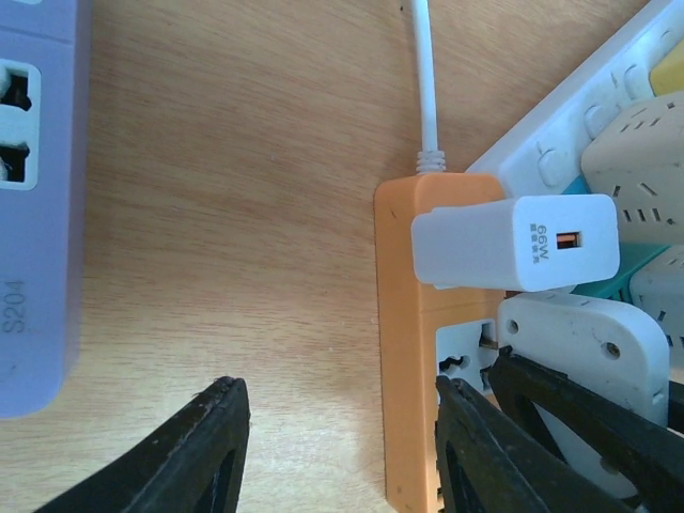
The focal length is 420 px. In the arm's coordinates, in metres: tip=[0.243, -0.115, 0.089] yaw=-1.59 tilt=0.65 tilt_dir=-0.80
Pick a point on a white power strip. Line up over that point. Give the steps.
White power strip: pixel (535, 159)
Going straight down, the gripper lands at: (247, 336)
Gap right in the picture: about 0.126 m
Gap up in the picture: about 0.077 m
Picture right, in the arm's axes = (cos(yaw), sin(yaw)) = (cos(-1.59), sin(-1.59)) = (-0.019, -1.000)
Picture up, in the arm's axes = (-sin(yaw), cos(yaw)) = (1.000, -0.019)
Move = gap right * picture right + gap up * picture up = 0.126 * (-0.019, -1.000) + 0.077 * (1.000, -0.019) = (0.075, -0.127) m
Target = tip + move = (0.243, -0.115) + (0.075, -0.127) = (0.318, -0.242) m
Length of the move = sqrt(0.075^2 + (-0.127)^2) = 0.147 m
Lined up already (within 0.02 m)? 0.147 >= 0.02, so no
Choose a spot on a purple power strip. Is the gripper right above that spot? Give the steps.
Purple power strip: pixel (44, 32)
Going straight down, the gripper lands at: (247, 336)
Gap right in the picture: about -0.064 m
Gap up in the picture: about 0.093 m
Picture right, in the arm's axes = (cos(yaw), sin(yaw)) = (cos(-1.59), sin(-1.59)) = (-0.019, -1.000)
Picture up, in the arm's axes = (-sin(yaw), cos(yaw)) = (1.000, -0.019)
Move = gap right * picture right + gap up * picture up = -0.064 * (-0.019, -1.000) + 0.093 * (1.000, -0.019) = (0.094, 0.062) m
Target = tip + move = (0.243, -0.115) + (0.094, 0.062) = (0.337, -0.053) m
Length of the move = sqrt(0.094^2 + 0.062^2) = 0.113 m
Lined up (within 0.02 m)? 0.113 >= 0.02, so no
